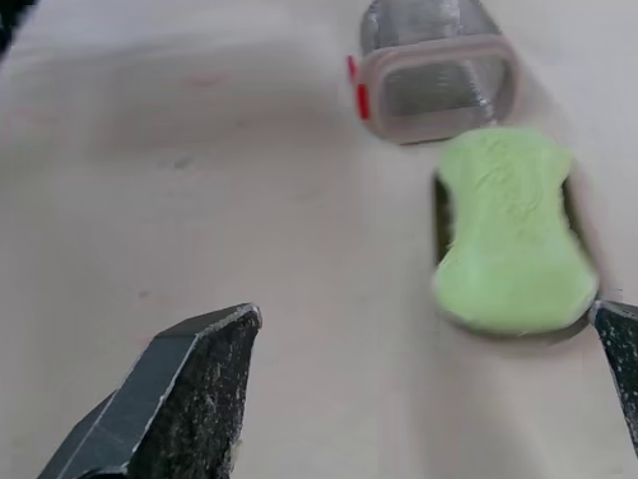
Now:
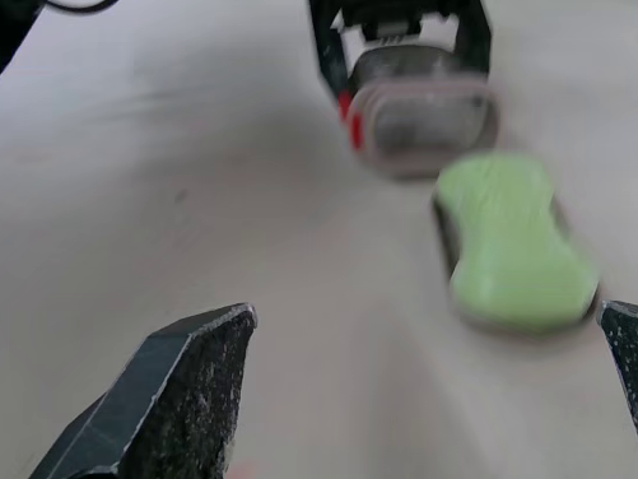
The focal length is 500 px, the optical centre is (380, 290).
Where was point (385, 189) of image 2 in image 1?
[394, 159]
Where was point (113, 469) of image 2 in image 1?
on the gripper
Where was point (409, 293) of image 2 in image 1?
[401, 283]
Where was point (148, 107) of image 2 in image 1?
[164, 63]
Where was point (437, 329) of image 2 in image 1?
[425, 325]
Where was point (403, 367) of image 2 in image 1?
[383, 367]
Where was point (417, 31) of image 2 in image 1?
out of view
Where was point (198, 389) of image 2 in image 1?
on the gripper
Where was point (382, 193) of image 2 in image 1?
[390, 164]
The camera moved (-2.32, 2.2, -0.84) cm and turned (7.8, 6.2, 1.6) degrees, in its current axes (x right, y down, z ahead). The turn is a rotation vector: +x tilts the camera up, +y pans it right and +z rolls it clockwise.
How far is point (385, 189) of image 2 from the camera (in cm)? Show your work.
In image 1: (394, 159)
Lens distortion: small
Corrected for the turn = (394, 159) rotated by (-7.8, -6.2, -1.6) degrees = (337, 230)
Parallax in x = 337 - 385 = -48 px
Pixels from centre = 337 - 380 = -43 px
Depth = (focal length · move right - pixels from centre · move ahead) / parallax = (500 · (-2.32) - (-43) · (-0.84)) / (-48) = (-1160 - 36.12) / (-48) = -1196.12 / (-48) = 24.9 cm
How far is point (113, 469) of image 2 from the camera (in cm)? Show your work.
In image 1: it moves with the camera, so can't triangulate
Estimated depth ≈ 5.5 cm
